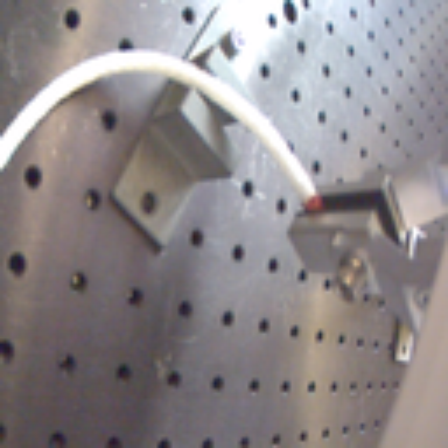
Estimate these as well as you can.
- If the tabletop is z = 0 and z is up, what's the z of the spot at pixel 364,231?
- 8 cm
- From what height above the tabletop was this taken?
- 14 cm
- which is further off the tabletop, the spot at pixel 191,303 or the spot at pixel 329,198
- the spot at pixel 329,198
